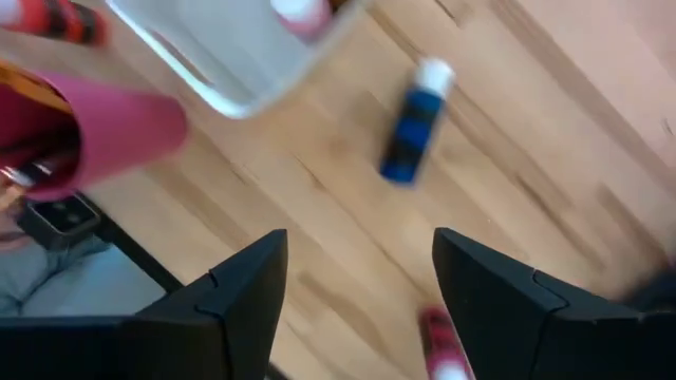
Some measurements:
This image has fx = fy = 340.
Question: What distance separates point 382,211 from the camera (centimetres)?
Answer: Estimated at 32.1 cm.

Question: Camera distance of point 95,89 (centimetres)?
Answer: Its depth is about 22.1 cm.

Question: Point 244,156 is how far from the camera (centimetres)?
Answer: That's 32.4 cm.

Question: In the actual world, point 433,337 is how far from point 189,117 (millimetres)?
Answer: Estimated: 297 mm.

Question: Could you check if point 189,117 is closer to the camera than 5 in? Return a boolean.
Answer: false

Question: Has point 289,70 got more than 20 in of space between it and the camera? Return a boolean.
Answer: false

